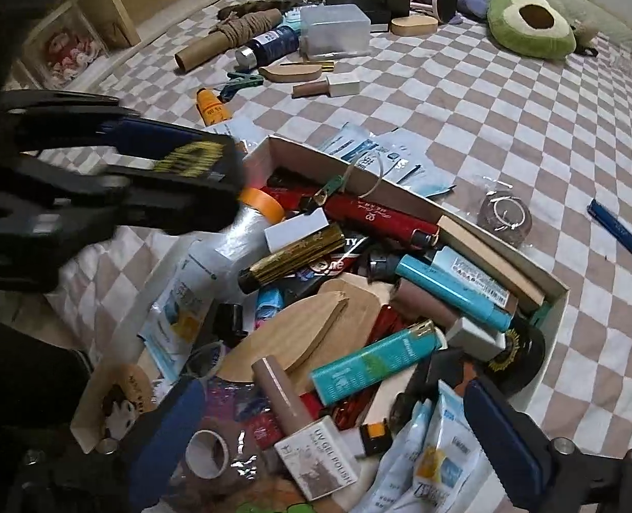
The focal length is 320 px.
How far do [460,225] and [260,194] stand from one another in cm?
14.9

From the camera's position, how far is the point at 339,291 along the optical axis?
0.604 ft

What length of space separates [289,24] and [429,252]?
19.87 inches

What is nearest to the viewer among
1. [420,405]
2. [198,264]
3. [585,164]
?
[420,405]

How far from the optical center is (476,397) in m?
0.092

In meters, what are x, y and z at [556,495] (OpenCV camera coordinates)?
(0.056, 0.054, 0.041)

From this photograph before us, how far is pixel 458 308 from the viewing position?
0.180m

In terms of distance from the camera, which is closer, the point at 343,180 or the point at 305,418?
the point at 305,418

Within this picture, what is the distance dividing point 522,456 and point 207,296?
18.7cm

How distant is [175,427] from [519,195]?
0.327m

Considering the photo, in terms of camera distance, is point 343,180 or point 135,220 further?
point 343,180

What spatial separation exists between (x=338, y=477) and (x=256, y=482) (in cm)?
5.7

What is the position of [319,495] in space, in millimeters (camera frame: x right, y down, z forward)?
(0, 124, 130)

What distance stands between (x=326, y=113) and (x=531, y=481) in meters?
0.378

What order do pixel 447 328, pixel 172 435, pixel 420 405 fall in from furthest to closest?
pixel 447 328
pixel 420 405
pixel 172 435

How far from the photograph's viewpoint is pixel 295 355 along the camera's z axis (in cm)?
17.5

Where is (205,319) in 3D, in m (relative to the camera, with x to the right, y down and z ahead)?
(-0.078, 0.043, 0.209)

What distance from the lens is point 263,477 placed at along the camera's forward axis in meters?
0.154

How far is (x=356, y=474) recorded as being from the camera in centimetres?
13.3

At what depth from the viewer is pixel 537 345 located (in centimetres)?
15.6

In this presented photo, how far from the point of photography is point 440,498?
119mm

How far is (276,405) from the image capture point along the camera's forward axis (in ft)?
0.510

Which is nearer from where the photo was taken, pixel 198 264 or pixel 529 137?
pixel 198 264
